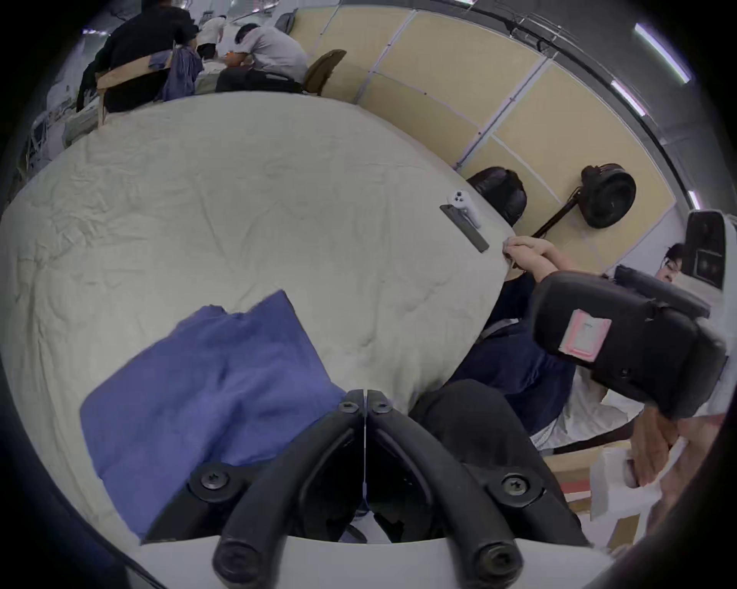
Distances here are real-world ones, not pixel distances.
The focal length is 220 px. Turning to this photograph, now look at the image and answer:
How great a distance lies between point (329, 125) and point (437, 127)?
0.863 meters

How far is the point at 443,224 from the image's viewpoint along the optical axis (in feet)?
1.558

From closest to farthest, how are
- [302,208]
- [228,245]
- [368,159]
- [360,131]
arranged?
[228,245], [302,208], [368,159], [360,131]

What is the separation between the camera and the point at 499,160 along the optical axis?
0.891 m

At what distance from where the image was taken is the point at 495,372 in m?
0.460

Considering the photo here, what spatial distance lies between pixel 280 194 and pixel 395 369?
0.992 ft

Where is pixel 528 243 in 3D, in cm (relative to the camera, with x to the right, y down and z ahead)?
(48.9, -15.9, 54.2)

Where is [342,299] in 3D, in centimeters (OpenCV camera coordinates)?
(-3.1, 0.5, 25.7)

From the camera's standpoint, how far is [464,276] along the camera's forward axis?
399 millimetres

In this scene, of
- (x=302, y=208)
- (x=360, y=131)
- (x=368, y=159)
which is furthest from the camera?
(x=360, y=131)

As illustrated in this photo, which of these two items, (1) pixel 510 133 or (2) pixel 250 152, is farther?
(1) pixel 510 133

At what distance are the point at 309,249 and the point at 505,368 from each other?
0.500 metres

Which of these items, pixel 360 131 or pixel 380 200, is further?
pixel 360 131

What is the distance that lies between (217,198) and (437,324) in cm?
37.4

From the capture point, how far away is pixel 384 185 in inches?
17.64

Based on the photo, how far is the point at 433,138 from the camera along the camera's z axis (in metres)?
1.070

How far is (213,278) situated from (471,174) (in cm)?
131.0

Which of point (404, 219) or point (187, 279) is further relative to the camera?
point (404, 219)

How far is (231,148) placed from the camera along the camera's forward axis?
0.315 meters

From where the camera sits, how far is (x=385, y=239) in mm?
348

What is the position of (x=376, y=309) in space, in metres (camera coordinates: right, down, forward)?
(0.010, 0.017, 0.271)

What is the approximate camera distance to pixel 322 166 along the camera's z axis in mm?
392

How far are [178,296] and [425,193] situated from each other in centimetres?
57.1
